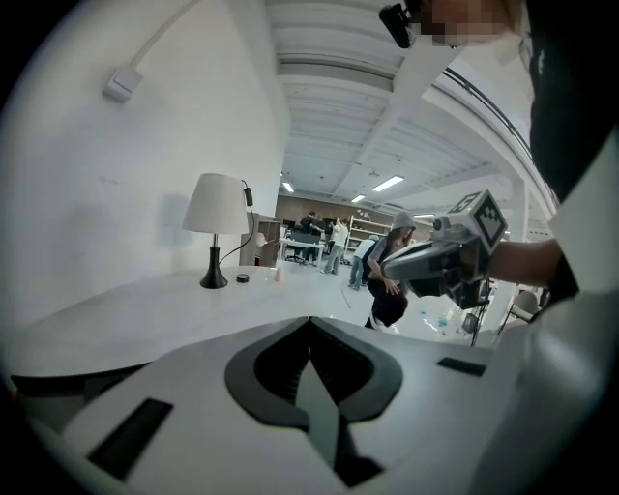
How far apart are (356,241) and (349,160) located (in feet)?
7.710

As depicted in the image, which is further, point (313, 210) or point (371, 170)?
point (313, 210)

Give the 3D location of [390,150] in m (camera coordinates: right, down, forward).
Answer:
(1.461, -1.714, 2.106)

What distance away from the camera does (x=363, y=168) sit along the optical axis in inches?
119.17

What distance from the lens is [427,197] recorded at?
330.3 centimetres

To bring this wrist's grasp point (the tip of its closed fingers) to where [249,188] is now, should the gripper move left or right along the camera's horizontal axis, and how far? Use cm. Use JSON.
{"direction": "left", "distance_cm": 20.0}

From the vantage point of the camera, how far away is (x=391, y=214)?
420.9cm

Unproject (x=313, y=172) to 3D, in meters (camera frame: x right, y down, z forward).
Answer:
(0.171, -2.107, 3.866)

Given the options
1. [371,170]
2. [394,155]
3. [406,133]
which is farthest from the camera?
[371,170]

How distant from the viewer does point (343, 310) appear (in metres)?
2.210

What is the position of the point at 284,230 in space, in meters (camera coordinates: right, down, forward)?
(-0.631, -0.446, 3.958)

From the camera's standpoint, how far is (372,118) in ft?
4.902

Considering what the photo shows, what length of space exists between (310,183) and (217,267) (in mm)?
4138

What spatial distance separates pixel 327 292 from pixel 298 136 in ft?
9.862

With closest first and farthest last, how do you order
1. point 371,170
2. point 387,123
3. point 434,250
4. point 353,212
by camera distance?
point 434,250
point 387,123
point 371,170
point 353,212

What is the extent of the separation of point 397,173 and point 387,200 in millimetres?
1093

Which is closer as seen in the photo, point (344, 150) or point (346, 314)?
point (346, 314)

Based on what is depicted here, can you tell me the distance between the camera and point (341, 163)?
307.9 centimetres

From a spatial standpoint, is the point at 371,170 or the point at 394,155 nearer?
the point at 394,155

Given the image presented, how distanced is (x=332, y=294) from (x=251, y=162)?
2523 mm

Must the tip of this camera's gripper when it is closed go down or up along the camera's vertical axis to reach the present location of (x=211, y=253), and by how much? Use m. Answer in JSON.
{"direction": "up", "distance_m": 0.030}

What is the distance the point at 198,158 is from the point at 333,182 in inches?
155.00

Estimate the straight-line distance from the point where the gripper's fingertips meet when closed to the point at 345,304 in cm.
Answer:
261.1

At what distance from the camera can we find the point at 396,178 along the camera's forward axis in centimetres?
237.0

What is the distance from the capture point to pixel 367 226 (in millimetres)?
4281

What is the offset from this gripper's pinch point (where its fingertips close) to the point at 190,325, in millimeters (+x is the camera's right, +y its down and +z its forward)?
(-276, 126, 145)

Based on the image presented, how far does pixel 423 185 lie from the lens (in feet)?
9.381
